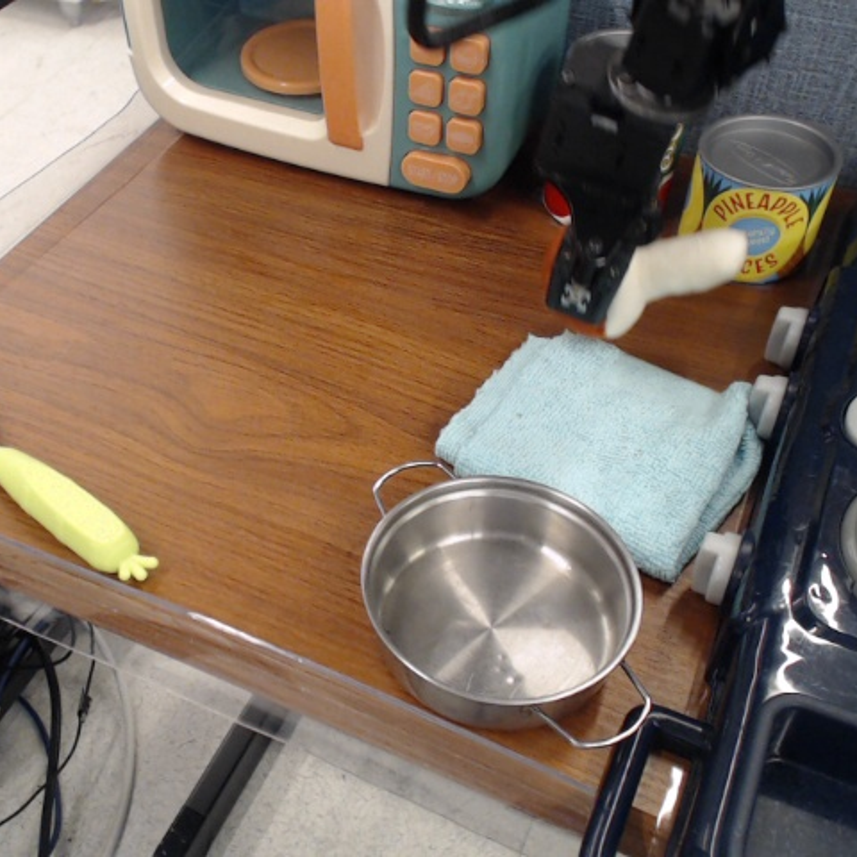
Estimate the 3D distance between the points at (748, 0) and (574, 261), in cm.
12.2
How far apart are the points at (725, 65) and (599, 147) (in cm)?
5.7
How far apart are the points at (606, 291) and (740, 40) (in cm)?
11.3
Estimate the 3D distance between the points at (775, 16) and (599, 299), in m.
0.126
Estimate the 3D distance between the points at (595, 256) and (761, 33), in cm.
9.3
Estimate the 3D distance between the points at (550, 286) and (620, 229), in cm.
4.8
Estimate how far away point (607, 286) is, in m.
0.442
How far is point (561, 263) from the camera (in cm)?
44.2
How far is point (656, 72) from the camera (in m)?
0.385
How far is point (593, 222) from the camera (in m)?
0.417
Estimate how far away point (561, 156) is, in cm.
42.3
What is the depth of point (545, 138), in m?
0.420
